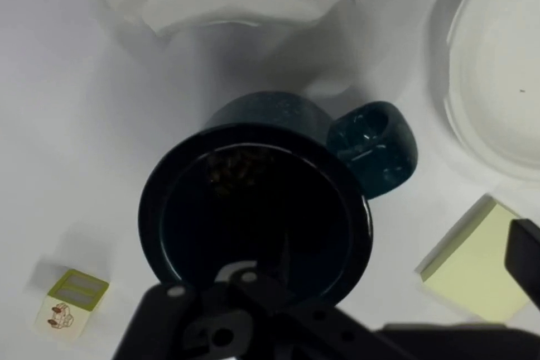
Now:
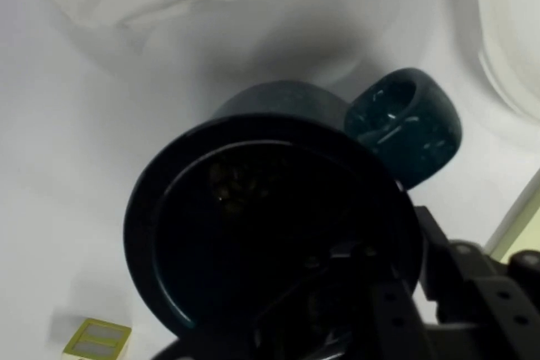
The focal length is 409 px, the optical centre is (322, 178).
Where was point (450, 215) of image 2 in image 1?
[402, 225]
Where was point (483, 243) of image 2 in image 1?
[425, 254]
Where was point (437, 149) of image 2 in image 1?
[394, 173]
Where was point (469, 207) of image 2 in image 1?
[419, 221]
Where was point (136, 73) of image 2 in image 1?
[157, 64]
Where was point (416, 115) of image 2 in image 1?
[384, 144]
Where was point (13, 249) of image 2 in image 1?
[13, 197]
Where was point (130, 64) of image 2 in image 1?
[153, 55]
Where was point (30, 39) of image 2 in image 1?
[69, 19]
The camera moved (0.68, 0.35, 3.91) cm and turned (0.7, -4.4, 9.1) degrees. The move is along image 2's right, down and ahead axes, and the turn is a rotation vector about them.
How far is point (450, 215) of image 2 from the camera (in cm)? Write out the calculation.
Match in image 1: (402, 225)
Lens distortion: small
Corrected for the turn = (402, 225) rotated by (-0.7, 4.4, -9.1) degrees = (442, 215)
Disparity in x = 442 - 450 = -8 px, too small to triangulate
Depth ≈ 23.8 cm
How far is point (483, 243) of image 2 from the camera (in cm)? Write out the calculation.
Match in image 1: (425, 254)
Lens distortion: small
Corrected for the turn = (425, 254) rotated by (-0.7, 4.4, -9.1) degrees = (471, 241)
Disparity in x = 471 - 483 = -12 px
Pixels from centre = 471 - 322 = 149 px
Depth = (focal length · move right - pixels from centre · move ahead) / disparity = (409 · 0.68 - 149 · 3.91) / (-12) = (278.12 - 582.59) / (-12) = -304.47 / (-12) = 25.4 cm
